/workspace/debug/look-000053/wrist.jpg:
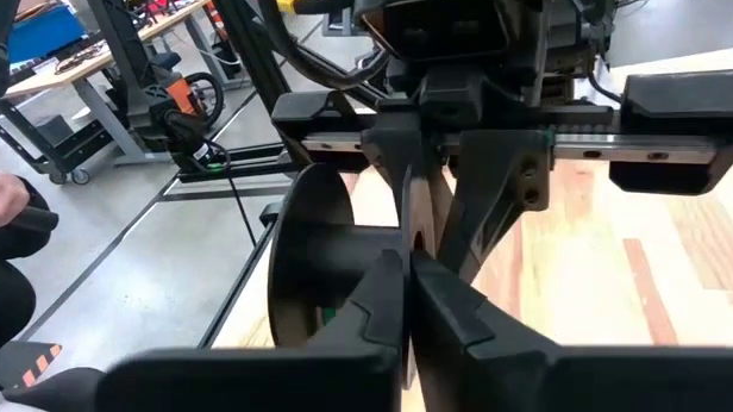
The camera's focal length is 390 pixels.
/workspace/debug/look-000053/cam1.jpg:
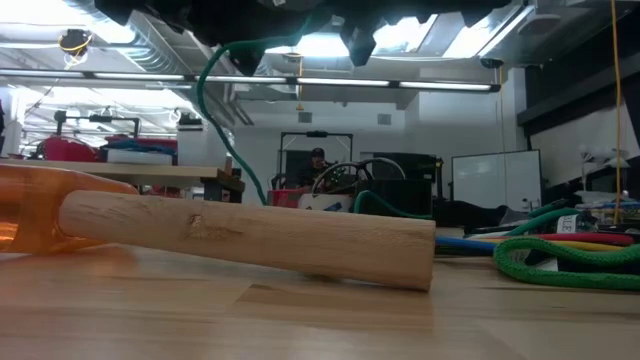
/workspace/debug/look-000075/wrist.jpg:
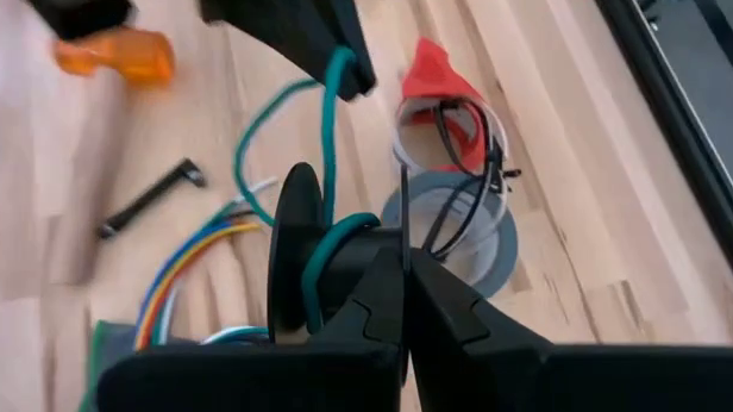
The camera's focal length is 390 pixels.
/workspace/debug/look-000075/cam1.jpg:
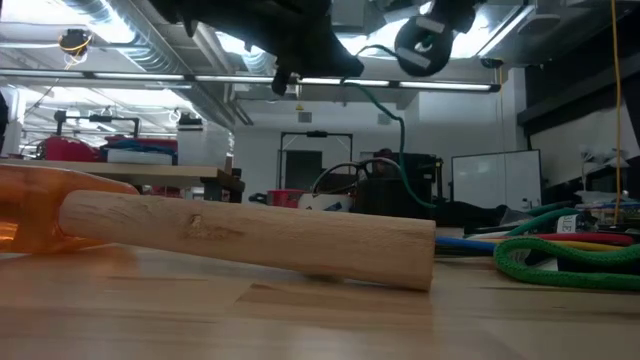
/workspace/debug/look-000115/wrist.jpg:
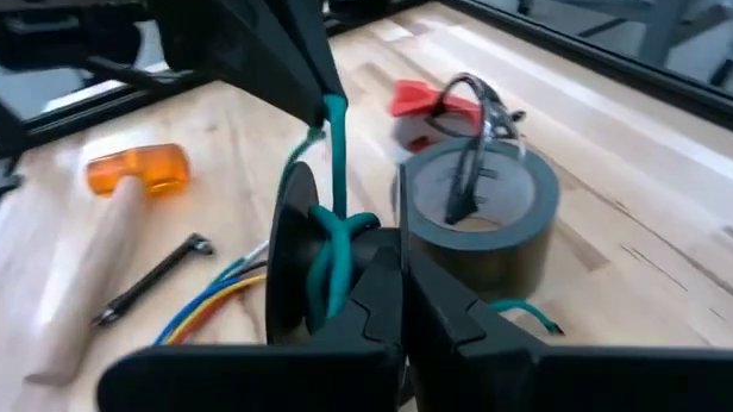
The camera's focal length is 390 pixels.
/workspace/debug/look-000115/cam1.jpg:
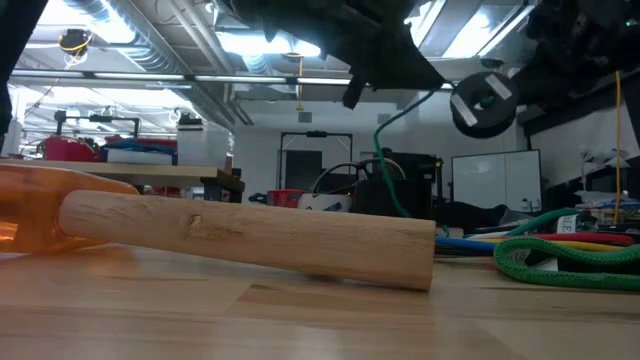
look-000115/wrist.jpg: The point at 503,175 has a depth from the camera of 249 mm.
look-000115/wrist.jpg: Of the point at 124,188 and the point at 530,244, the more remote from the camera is the point at 124,188.
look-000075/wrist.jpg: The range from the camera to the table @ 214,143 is 384 mm.
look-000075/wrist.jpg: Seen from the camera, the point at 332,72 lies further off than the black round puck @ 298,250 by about 36 mm.
